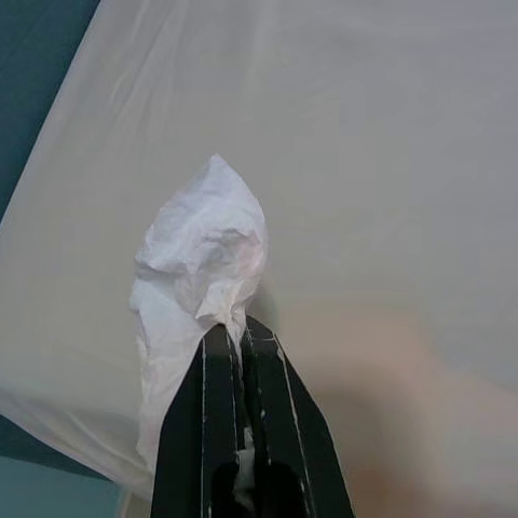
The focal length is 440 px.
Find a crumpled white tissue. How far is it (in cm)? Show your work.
Pixel: (198, 259)
Opposite edges: (139, 452), (230, 167)
Span in pixels = sqrt((230 - 139)^2 + (452 - 167)^2) = 299 px
True span: about 8.4 cm
Distance = focal length * true span / span in pixels = 440 * 8.4 / 299 = 12.4 cm
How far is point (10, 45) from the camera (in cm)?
37.2
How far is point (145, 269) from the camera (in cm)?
12.5
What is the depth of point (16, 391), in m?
0.248
